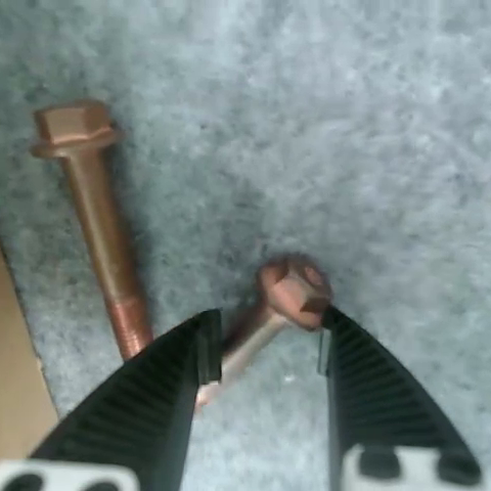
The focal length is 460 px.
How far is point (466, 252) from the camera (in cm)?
11.5
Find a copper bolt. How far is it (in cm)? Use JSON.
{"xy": [77, 130], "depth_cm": 9.6}
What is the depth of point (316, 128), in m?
0.11
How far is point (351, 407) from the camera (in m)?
0.09
